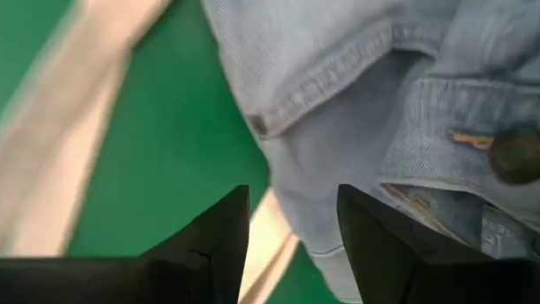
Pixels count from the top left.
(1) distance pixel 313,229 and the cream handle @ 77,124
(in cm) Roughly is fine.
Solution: 14 centimetres
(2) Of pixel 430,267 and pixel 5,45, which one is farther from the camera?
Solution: Pixel 5,45
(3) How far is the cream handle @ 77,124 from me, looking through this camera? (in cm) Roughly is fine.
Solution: 15 centimetres
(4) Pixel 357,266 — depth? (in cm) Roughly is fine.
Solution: 9 centimetres
